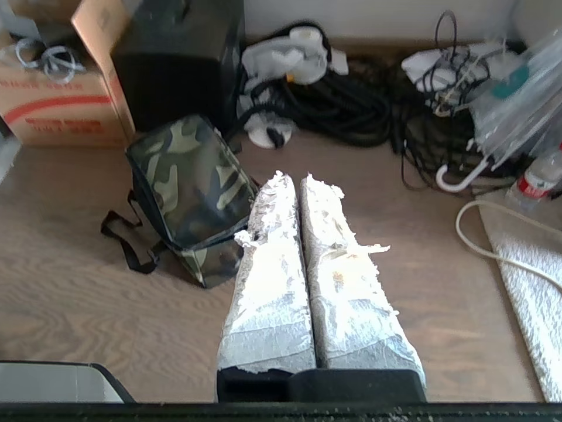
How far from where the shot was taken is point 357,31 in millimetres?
1209

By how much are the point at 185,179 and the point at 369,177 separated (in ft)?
1.58

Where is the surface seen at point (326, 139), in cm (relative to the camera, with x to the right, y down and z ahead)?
(12.4, -19.7, 105.0)

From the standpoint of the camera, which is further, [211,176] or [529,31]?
[529,31]

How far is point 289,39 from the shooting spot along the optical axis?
1112mm

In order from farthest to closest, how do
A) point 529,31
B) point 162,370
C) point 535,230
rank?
point 529,31
point 535,230
point 162,370

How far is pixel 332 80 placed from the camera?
1096 mm

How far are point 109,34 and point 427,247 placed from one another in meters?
0.88

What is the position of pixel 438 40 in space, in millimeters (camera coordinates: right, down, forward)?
(505, -546, 1233)

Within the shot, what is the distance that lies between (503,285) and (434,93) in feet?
1.78

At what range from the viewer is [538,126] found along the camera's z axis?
0.77m

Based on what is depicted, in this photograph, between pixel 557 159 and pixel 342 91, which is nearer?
pixel 557 159

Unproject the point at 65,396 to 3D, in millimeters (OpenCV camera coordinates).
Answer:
(-258, 222, 436)

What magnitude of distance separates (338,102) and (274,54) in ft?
0.71

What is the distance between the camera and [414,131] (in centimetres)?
106.4

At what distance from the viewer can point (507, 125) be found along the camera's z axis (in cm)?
79.5

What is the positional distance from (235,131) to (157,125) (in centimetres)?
21.0

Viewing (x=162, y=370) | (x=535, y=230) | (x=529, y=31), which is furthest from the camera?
(x=529, y=31)

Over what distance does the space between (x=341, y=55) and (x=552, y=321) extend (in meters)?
0.92

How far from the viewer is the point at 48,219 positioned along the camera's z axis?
87.3 centimetres

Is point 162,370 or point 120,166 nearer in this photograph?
point 162,370

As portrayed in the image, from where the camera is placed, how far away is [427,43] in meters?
1.24

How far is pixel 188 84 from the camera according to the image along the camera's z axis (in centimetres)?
89.6
